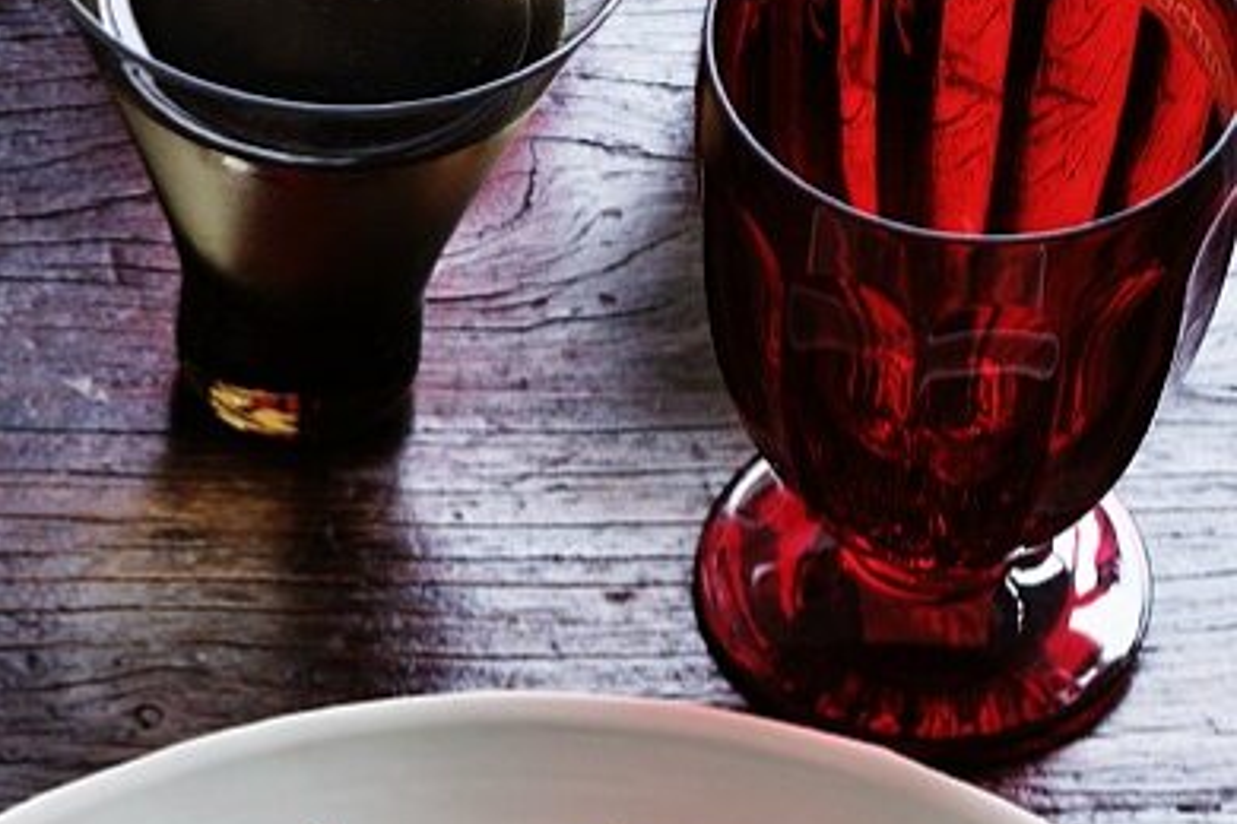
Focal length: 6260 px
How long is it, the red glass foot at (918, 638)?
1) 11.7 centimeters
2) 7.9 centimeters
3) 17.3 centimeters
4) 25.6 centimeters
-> 2
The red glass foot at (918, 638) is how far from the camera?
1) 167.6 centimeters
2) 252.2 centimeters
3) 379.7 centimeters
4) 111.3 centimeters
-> 4
